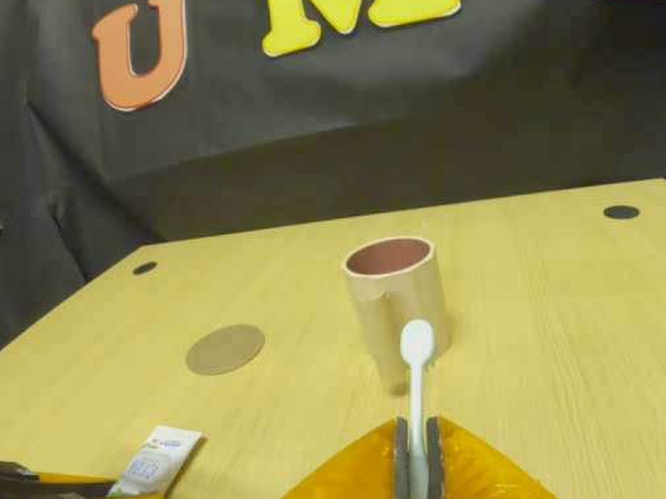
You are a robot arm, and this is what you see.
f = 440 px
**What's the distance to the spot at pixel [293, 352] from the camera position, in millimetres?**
409 mm.

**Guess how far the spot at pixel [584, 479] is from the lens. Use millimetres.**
184 mm.

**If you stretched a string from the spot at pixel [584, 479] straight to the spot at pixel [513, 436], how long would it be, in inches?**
2.5 in.

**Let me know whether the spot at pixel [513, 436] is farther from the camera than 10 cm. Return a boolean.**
True

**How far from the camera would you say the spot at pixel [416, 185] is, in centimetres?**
71.4 cm.

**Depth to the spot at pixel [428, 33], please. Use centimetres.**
57.5 cm.

